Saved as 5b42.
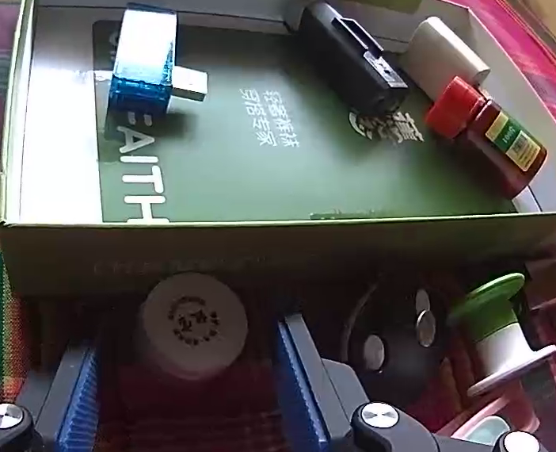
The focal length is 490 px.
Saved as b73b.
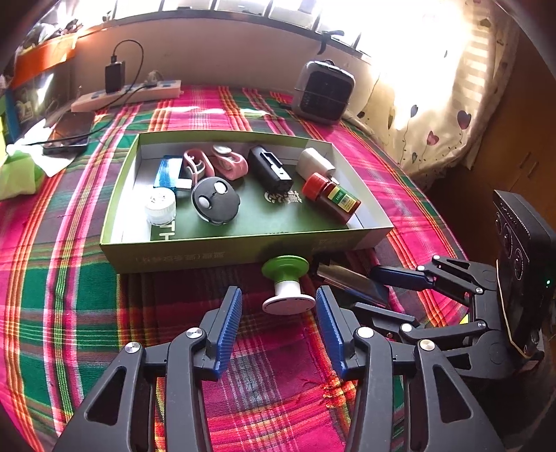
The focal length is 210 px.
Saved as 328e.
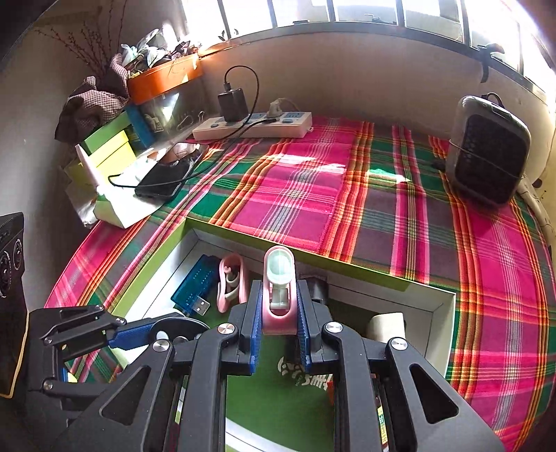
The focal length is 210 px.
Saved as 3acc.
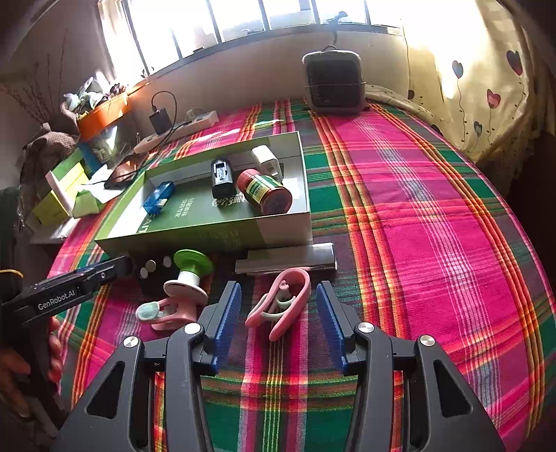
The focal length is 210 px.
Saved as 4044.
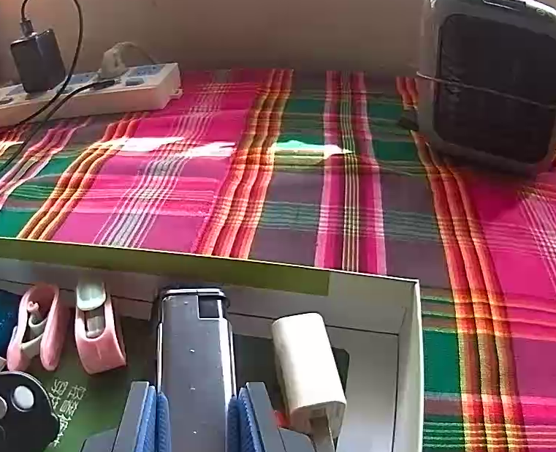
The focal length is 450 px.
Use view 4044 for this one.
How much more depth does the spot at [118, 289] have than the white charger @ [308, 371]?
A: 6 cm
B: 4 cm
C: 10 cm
A
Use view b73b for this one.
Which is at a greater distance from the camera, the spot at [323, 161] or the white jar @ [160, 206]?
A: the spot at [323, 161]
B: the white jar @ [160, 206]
A
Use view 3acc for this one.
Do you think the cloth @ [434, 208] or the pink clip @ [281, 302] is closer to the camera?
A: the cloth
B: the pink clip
B
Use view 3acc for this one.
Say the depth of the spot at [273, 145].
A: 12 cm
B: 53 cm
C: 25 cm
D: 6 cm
C
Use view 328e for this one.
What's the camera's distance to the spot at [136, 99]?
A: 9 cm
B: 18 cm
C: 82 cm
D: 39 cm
D
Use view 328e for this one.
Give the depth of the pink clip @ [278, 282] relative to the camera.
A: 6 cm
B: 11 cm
B
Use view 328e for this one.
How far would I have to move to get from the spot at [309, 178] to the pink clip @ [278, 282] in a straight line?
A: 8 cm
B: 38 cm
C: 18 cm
C
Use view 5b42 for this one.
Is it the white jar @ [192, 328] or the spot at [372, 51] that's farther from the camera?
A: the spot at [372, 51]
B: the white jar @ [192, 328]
A
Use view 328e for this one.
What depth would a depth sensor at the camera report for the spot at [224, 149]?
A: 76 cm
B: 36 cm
B
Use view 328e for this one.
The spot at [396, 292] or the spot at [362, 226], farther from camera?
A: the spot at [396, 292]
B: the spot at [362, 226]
B
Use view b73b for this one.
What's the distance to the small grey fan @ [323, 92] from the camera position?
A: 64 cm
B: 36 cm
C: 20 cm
B
